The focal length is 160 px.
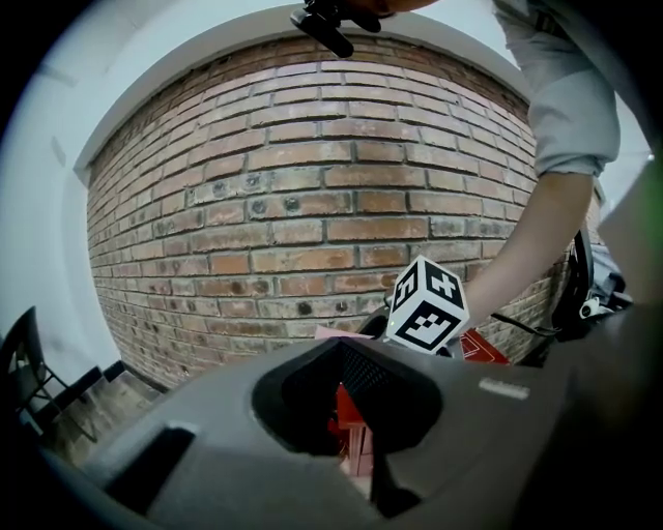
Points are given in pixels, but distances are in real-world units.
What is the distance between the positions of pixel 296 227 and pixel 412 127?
0.38 m

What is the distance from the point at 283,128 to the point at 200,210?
0.28 meters

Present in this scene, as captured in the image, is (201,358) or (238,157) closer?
(238,157)

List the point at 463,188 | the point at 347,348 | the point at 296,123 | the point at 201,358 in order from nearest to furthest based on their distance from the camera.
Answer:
the point at 347,348
the point at 296,123
the point at 463,188
the point at 201,358

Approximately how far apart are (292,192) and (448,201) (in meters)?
0.37

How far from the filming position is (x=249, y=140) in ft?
0.94

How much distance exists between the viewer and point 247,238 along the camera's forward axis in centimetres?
32.7

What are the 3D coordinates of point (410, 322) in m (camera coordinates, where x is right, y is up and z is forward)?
(0.076, -0.059, 0.142)

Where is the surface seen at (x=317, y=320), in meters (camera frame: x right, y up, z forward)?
(-0.041, -0.139, 0.365)

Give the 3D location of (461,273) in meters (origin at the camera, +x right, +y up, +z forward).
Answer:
(0.341, -0.028, 0.352)

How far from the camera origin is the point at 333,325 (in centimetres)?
36.8

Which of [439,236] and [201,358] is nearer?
[439,236]

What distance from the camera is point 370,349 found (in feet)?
0.28

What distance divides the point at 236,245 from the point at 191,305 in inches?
10.12

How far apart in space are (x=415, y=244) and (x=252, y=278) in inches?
15.42

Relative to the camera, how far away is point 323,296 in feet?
1.16

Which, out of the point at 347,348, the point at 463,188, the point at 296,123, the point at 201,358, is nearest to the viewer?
the point at 347,348

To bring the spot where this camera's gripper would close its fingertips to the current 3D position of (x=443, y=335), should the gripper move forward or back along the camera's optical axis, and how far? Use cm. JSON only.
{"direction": "forward", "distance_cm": 2.5}

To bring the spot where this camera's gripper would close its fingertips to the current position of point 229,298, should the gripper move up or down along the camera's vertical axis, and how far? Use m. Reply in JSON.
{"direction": "down", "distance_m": 0.037}

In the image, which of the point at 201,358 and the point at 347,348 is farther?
the point at 201,358

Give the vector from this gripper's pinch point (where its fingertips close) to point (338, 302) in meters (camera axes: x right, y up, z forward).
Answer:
(0.001, -0.039, 0.248)

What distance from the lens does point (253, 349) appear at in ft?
1.25

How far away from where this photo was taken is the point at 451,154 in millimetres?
297

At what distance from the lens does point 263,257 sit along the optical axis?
33.6cm

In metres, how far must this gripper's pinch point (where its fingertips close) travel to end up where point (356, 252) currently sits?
0.25

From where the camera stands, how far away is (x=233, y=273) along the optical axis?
0.34 metres

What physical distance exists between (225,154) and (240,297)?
0.36 metres
